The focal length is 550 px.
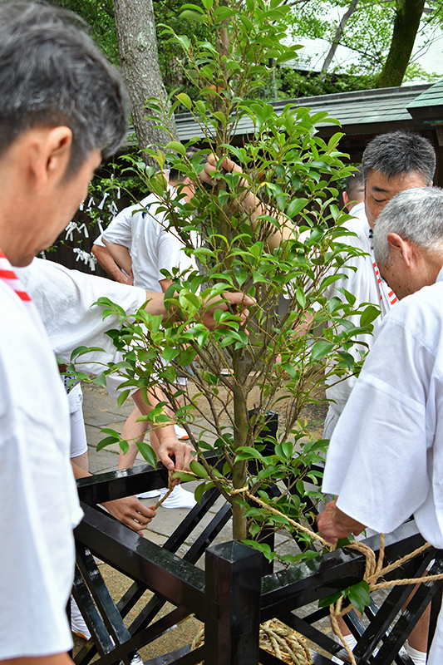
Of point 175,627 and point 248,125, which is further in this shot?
point 248,125

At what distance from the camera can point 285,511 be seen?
5.31 ft

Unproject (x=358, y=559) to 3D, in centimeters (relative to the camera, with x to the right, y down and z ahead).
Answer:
(32, 53, 130)

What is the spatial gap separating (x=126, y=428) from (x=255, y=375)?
1698mm

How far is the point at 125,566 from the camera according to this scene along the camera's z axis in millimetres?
1308

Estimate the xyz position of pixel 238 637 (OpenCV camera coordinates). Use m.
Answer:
(0.03, 0.59, 1.08)

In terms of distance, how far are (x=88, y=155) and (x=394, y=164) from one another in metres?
1.82

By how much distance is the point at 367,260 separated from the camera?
2312mm

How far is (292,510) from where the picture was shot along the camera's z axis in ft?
5.49

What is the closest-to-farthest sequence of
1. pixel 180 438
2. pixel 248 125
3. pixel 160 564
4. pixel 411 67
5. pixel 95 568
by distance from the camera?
pixel 160 564 → pixel 95 568 → pixel 180 438 → pixel 248 125 → pixel 411 67

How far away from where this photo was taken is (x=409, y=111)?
5.68 meters

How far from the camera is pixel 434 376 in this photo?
1.15 m

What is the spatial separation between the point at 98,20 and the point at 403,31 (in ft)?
23.3

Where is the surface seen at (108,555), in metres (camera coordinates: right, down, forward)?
(-0.28, 0.54, 1.35)

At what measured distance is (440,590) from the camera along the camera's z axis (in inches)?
63.0

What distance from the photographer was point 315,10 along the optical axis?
1800 centimetres

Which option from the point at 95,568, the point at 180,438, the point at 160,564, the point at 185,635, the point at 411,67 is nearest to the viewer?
the point at 160,564

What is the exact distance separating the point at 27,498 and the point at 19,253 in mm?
326

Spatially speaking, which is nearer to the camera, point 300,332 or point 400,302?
point 400,302

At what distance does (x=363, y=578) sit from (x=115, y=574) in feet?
6.48

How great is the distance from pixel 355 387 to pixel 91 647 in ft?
3.92

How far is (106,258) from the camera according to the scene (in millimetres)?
4762

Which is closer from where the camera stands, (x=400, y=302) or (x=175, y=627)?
(x=400, y=302)
